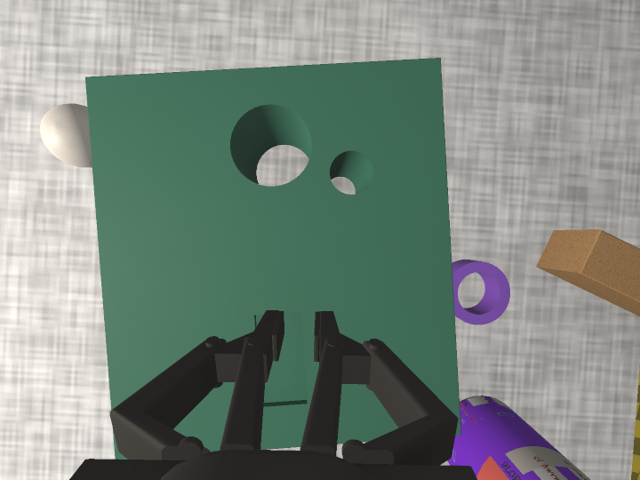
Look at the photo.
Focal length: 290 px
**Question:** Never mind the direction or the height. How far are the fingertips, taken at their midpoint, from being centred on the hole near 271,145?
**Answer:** approximately 0.091 meters

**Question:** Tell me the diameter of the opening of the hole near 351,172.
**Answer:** approximately 0.024 meters

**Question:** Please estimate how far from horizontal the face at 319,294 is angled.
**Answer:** approximately 0 degrees

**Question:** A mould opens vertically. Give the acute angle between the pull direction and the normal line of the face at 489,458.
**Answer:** approximately 90 degrees

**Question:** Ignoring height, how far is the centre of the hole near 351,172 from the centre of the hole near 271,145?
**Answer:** approximately 0.047 meters

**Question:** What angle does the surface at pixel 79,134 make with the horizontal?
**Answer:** approximately 37 degrees

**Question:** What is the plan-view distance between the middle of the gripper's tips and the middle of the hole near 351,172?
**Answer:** approximately 0.080 meters

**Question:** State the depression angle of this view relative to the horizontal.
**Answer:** approximately 89 degrees

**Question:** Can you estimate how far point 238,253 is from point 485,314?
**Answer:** approximately 0.185 meters

